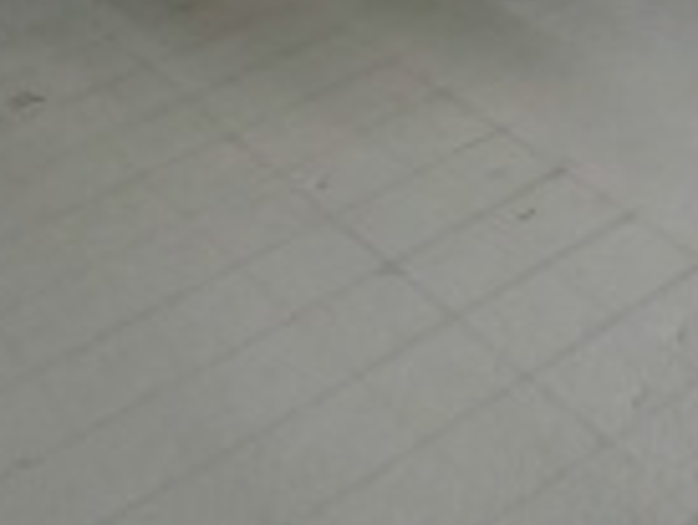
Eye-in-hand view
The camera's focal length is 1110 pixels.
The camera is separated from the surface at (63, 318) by 21.7 cm.
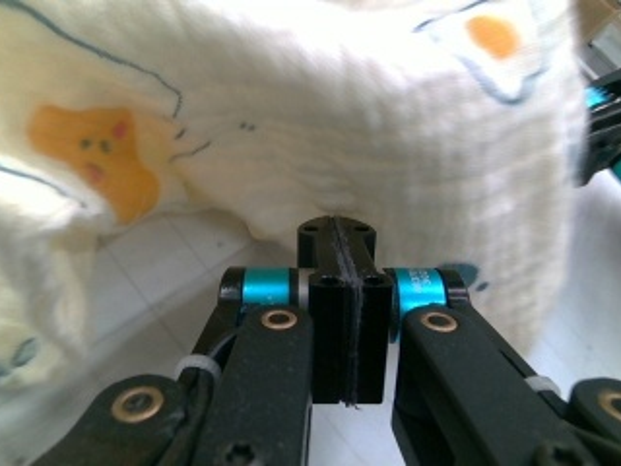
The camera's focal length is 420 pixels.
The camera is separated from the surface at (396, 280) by 8.2 cm.
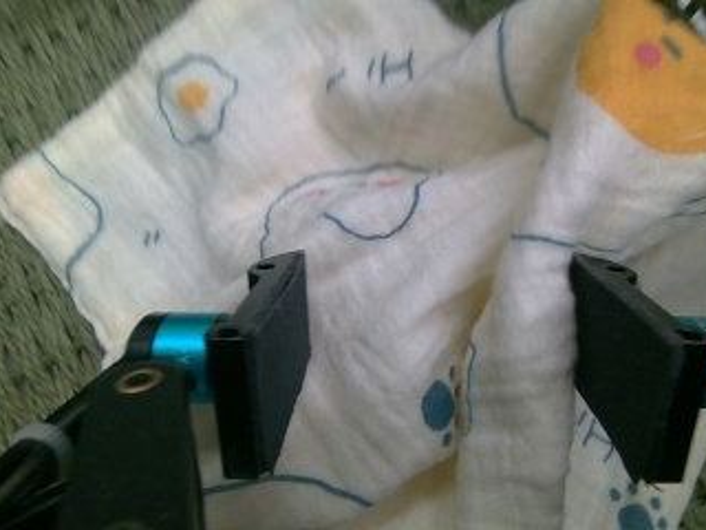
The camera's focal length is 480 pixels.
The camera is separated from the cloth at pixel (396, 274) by 10.0 cm.
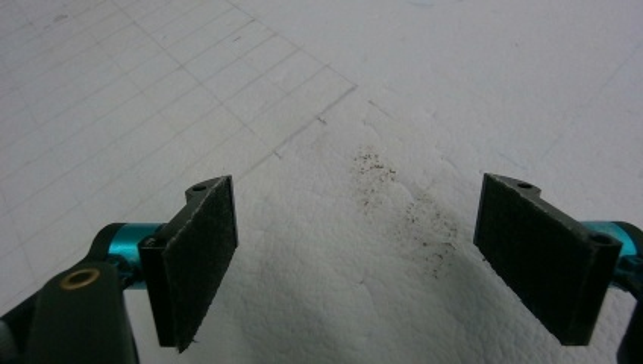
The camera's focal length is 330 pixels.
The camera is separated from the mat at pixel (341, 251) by 10.9 cm.
